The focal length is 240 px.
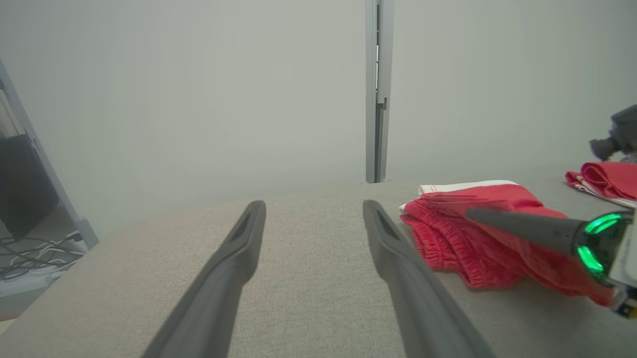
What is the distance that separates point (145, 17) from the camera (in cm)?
56.2

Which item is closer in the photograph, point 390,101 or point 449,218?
point 449,218

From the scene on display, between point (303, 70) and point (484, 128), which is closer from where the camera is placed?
point (303, 70)

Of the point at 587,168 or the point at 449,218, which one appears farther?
the point at 587,168

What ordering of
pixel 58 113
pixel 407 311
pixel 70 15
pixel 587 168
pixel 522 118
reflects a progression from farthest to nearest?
pixel 522 118
pixel 58 113
pixel 70 15
pixel 587 168
pixel 407 311

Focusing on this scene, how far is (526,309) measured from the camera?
0.716 feet

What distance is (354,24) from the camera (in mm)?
625

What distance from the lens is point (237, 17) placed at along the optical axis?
58.8cm

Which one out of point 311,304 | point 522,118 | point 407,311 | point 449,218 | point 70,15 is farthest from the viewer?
point 522,118

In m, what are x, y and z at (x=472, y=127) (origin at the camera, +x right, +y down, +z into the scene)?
(0.494, -0.204, 0.768)

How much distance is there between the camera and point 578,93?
2.418 ft

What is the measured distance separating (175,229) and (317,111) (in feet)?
1.590

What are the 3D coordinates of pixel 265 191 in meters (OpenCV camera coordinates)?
(-0.167, 0.000, 0.781)

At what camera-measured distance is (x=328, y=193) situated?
471 millimetres

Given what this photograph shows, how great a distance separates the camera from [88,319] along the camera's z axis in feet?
0.826

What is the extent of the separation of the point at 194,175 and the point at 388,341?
2.341 ft

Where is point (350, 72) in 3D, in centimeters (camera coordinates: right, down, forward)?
(9.1, -32.9, 67.4)

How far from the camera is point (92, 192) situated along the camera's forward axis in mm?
727

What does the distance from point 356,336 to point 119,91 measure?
2.592 feet

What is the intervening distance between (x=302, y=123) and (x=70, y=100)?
2.016 ft

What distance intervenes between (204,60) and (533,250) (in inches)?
29.18

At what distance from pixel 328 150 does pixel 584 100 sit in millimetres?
860

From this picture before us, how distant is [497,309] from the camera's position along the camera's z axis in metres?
0.221
